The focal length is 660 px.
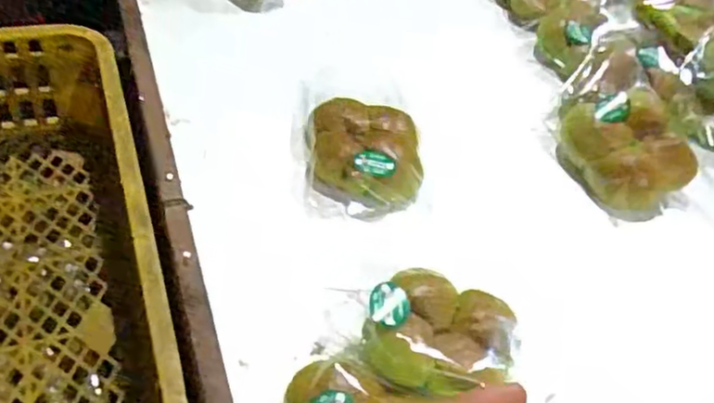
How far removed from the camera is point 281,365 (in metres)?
0.493

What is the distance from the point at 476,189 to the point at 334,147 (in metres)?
0.149

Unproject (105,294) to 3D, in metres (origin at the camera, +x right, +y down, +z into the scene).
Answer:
(-0.255, 0.095, 0.675)

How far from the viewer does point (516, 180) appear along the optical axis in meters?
0.678

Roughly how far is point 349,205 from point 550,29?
0.402 meters

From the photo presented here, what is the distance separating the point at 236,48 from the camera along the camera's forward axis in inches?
29.48

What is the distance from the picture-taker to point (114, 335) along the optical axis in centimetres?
64.6

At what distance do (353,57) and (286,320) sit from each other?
14.53 inches

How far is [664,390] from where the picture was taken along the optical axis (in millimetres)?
555

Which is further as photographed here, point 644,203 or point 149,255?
point 644,203

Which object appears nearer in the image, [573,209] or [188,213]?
[188,213]

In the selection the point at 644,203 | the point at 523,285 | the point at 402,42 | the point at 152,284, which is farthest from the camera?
the point at 402,42

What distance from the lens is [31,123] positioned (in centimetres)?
81.4

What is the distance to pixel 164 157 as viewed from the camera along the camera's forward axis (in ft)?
1.977

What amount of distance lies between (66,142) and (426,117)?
443 millimetres

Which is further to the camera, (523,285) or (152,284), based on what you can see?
(523,285)

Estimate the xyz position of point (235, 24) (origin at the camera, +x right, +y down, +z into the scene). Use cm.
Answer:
(-14.3, -20.9, 78.5)

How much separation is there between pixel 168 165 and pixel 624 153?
45.0cm

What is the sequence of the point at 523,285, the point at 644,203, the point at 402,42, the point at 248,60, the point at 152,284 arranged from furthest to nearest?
the point at 402,42, the point at 248,60, the point at 644,203, the point at 523,285, the point at 152,284

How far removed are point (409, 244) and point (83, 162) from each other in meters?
0.438

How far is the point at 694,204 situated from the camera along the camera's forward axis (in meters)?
0.679

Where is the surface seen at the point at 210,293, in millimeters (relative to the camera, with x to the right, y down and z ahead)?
(-114, 72, 516)

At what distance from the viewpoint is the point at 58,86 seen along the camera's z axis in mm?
811
